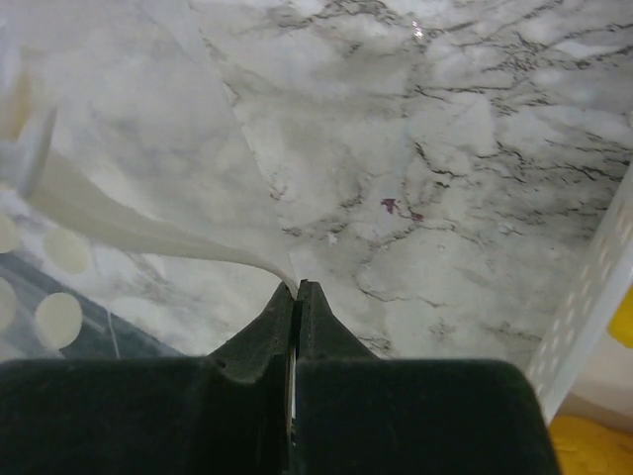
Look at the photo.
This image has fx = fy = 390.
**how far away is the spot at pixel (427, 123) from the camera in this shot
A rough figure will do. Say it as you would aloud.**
one hundred ninety-eight millimetres

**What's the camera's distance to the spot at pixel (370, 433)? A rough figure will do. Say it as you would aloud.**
twenty-nine millimetres

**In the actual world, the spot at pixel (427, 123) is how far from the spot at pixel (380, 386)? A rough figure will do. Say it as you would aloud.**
one hundred eighty-eight millimetres

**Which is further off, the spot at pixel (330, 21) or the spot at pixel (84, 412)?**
the spot at pixel (330, 21)

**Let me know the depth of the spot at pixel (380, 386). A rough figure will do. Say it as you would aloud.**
thirty-one millimetres

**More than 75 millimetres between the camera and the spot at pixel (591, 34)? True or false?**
true

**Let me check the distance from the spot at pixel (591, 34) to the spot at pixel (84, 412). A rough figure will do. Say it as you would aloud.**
two hundred five millimetres

